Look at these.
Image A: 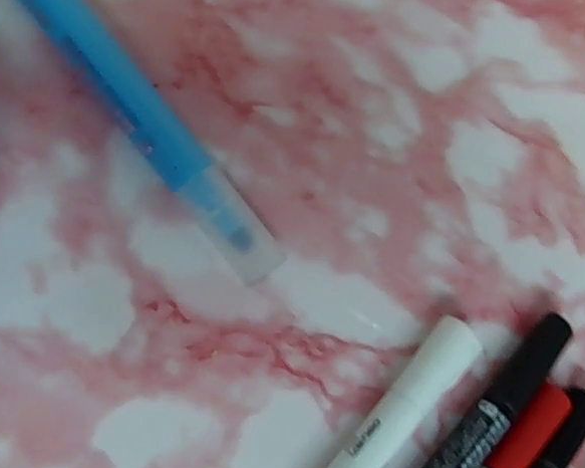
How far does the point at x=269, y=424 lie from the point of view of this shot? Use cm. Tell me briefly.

Roughly 20.6 centimetres.

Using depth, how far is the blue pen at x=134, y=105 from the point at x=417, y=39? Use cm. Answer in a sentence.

It's about 10.3 centimetres.

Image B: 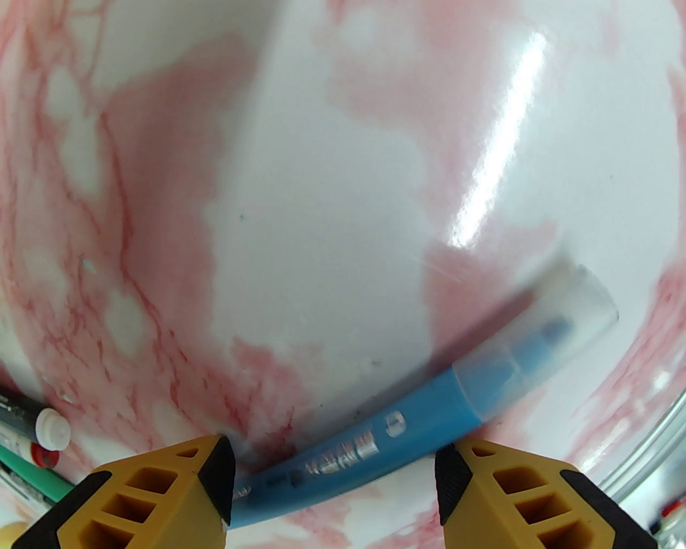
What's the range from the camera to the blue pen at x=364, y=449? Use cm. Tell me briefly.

Estimated at 7.4 centimetres.

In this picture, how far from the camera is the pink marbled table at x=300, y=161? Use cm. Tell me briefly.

5.6 centimetres.

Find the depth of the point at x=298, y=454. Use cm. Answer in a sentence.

It's roughly 9.0 centimetres from the lens.

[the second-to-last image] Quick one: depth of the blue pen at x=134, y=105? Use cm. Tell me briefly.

Looks like 19.2 centimetres.

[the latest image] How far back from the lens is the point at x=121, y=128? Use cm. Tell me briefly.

Roughly 5.2 centimetres from the viewpoint.

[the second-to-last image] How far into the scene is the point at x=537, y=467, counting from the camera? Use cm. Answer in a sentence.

It's roughly 21.9 centimetres from the lens.

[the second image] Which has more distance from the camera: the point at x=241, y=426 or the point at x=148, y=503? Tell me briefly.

Farther: the point at x=241, y=426

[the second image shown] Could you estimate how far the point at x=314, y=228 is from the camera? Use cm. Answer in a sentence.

The camera is 6.1 centimetres from the point at x=314, y=228.

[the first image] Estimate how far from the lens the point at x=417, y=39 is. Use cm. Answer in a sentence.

The point at x=417, y=39 sits about 23.2 centimetres away.

